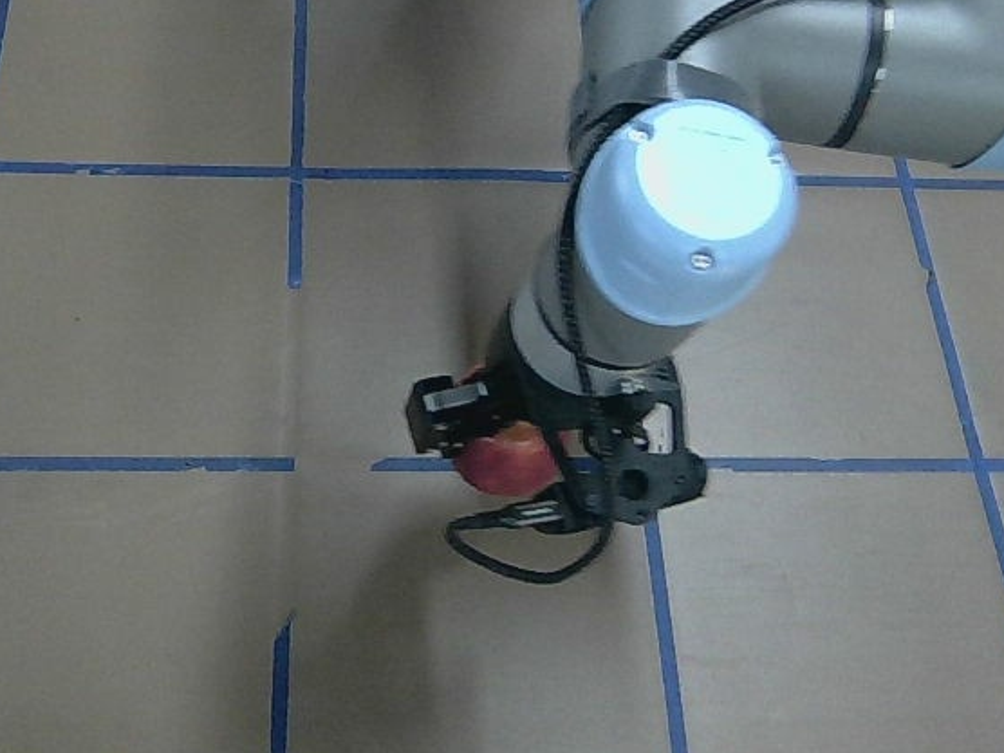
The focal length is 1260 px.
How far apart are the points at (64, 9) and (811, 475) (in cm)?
68.8
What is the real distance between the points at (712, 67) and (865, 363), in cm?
48.4
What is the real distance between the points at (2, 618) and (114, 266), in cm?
26.2
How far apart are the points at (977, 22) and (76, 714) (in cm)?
62.4
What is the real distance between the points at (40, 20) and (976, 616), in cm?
82.7
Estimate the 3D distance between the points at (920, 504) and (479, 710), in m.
0.34
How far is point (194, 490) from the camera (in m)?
0.84
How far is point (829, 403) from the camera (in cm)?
89.9
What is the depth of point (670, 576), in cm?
82.8
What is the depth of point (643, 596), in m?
0.82
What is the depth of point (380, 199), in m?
0.96
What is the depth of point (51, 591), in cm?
80.2
